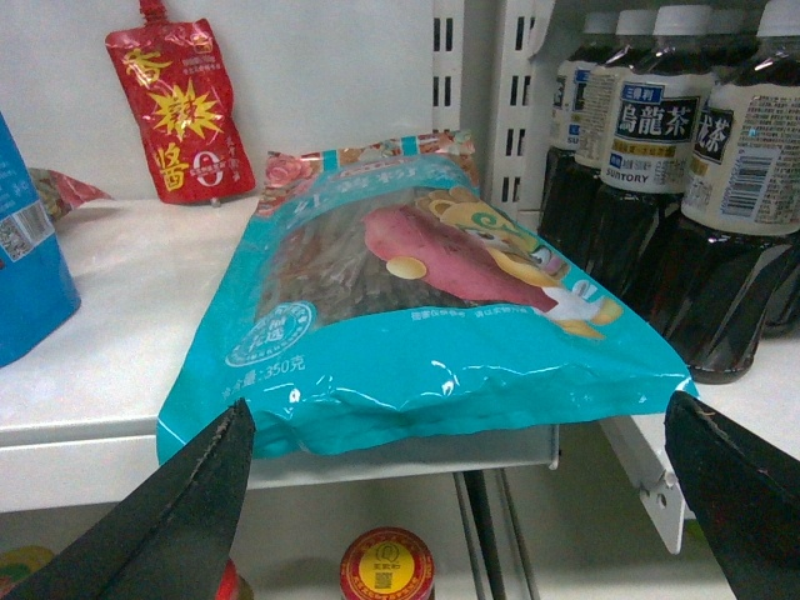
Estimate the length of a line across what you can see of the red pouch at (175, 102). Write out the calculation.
Physical size ≈ 8.7 cm
Edges: (135, 117), (230, 84)
Size in pixels = √((230 - 135)² + (117 - 84)²) = 101 px
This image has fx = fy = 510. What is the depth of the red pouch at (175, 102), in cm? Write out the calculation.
Depth = focal length × physical size / size in pixels = 510 × 8.7 / 101 = 43.9 cm
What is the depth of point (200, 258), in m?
0.37
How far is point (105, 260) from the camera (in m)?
0.37
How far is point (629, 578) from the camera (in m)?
0.46
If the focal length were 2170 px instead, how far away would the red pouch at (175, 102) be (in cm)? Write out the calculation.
Depth = focal length × physical size / size in pixels = 2170 × 8.7 / 101 = 186.9 cm
